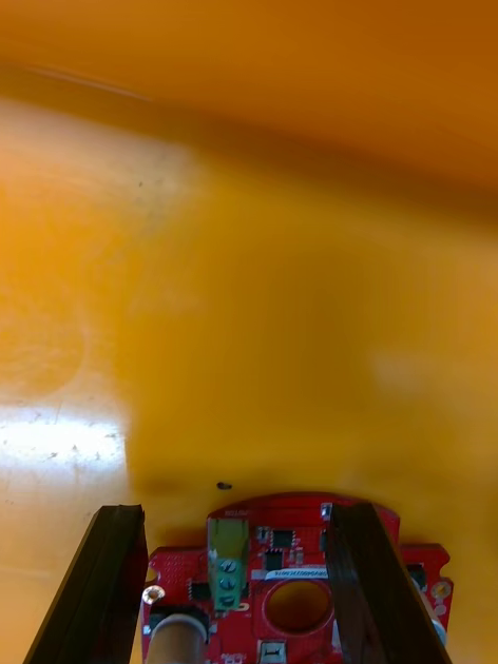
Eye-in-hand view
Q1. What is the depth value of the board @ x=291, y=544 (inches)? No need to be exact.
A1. 5in

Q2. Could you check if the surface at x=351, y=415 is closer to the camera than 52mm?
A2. No

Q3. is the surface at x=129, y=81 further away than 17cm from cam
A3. No

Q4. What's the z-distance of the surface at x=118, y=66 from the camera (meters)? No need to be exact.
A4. 0.08m

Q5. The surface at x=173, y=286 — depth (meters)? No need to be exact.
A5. 0.09m

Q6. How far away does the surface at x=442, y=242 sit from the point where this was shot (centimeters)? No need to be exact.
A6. 9cm

